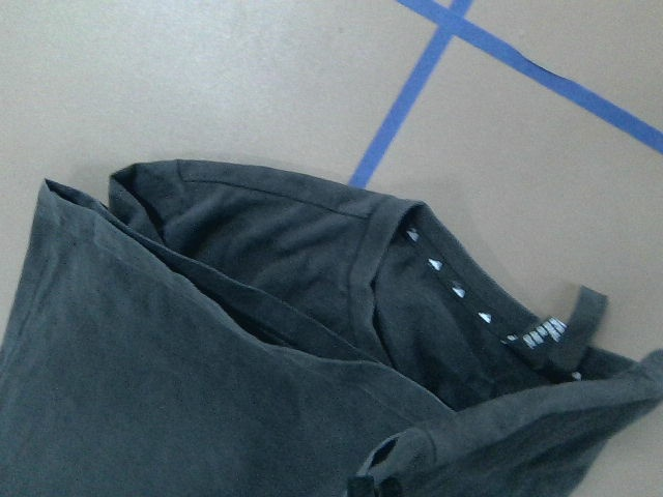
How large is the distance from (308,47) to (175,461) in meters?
0.256

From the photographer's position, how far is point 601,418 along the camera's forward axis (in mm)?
232

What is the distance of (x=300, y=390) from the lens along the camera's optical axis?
0.271 metres

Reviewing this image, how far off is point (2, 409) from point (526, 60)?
15.17 inches

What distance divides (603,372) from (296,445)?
17.3 cm

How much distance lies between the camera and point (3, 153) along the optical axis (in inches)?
12.07

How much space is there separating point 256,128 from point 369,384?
0.163 metres

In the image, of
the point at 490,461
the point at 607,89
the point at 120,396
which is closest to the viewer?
the point at 490,461

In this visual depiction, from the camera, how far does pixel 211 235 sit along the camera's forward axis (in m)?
0.284

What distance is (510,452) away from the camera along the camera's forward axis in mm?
218

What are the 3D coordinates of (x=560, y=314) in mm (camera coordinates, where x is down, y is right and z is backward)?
(39, 130, -274)

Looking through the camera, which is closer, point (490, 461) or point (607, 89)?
point (490, 461)

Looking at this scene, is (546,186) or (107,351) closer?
(546,186)

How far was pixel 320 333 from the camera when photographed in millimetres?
278

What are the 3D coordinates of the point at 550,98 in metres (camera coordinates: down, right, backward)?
(-0.083, 0.121, -0.267)

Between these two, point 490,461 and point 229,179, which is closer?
point 490,461

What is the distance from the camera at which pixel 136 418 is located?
0.941ft

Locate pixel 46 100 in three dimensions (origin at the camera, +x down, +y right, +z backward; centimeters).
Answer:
(-9.2, -18.1, -30.1)

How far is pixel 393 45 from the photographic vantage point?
0.276 m

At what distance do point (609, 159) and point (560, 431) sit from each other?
0.148 meters

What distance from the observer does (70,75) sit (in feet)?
0.978

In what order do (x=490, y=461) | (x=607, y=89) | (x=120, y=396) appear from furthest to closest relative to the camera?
(x=120, y=396), (x=607, y=89), (x=490, y=461)
